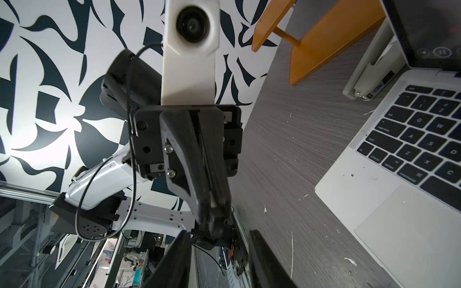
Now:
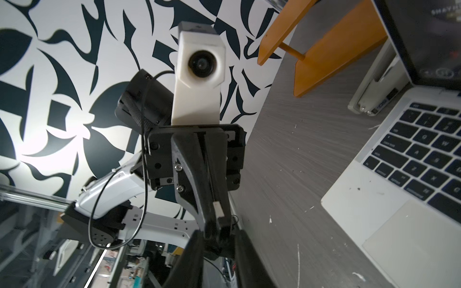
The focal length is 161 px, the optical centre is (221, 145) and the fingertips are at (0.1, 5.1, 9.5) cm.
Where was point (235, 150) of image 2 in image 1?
[233, 133]
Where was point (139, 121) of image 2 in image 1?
[124, 105]
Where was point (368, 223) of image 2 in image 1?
[361, 209]
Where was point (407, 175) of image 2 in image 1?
[400, 159]
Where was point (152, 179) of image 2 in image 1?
[141, 165]
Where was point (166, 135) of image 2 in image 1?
[154, 113]
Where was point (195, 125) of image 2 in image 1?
[188, 105]
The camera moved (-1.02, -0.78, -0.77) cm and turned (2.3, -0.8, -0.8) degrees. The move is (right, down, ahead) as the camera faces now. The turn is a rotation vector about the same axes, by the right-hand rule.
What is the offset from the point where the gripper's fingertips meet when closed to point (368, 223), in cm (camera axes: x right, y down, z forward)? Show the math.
In image 1: (361, 209)
Lens distortion: small
Without the rotation = (361, 209) rotated by (-2.3, 0.8, 0.8) degrees = (367, 220)
Disparity in y = 220 − 223 = -3 px, too small to triangulate
Depth ≈ 23.0 cm
Right of the camera ≈ 21.0 cm
Down from the camera ≈ 10.5 cm
Offset = (right, down, depth) − fingertips = (21.0, 10.5, 23.0) − (0.1, 5.1, 9.5) = (20.9, 5.4, 13.5) cm
Would the fingertips close on that exact spot? no
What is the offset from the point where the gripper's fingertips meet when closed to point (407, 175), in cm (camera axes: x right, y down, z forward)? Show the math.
In image 1: (400, 159)
Lens distortion: small
Without the rotation = (400, 159) rotated by (-2.3, 0.8, 0.8) degrees = (406, 168)
Disparity in y = 168 − 175 = -7 px, too small to triangulate
Depth ≈ 20.9 cm
Right of the camera ≈ 24.1 cm
Down from the camera ≈ 3.6 cm
Offset = (right, down, depth) − fingertips = (24.1, 3.6, 20.9) − (0.1, 5.1, 9.5) = (24.0, -1.5, 11.4) cm
Would the fingertips close on that exact spot? no
